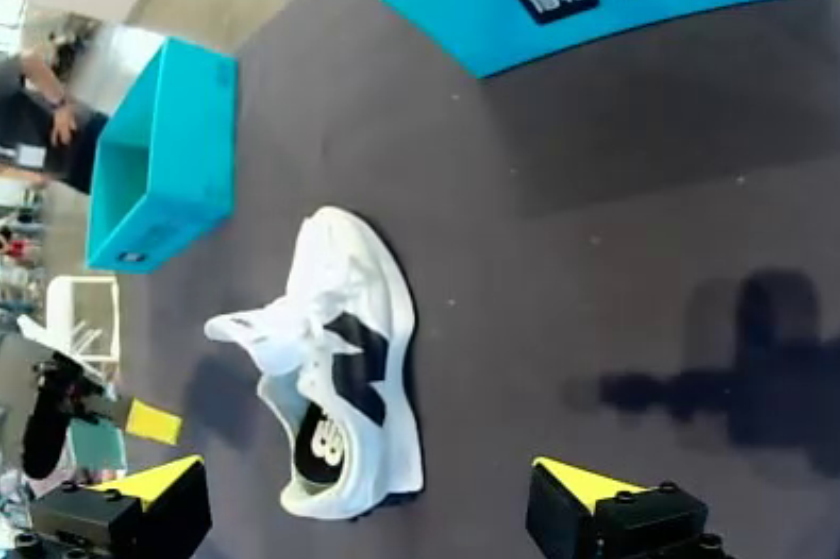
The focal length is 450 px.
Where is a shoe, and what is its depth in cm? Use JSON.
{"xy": [328, 343], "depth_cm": 36.4}
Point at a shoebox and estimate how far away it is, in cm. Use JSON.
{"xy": [536, 13], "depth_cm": 26.8}
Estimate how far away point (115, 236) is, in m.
0.641
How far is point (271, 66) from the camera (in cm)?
59.7
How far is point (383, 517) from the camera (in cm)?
41.9
